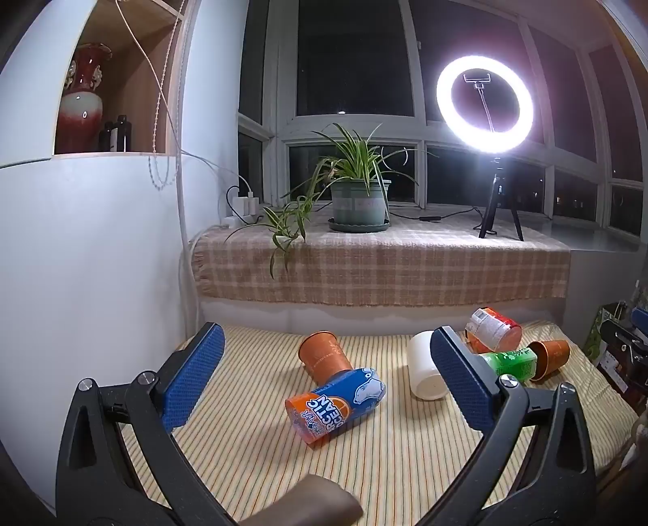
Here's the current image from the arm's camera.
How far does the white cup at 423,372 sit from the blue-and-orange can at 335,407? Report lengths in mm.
Approx. 129 millimetres.

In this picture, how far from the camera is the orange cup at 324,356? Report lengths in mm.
Approx. 347 millimetres.

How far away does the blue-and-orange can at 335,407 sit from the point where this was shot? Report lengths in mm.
Approx. 253 millimetres.

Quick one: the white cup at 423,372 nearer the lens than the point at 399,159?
Yes.

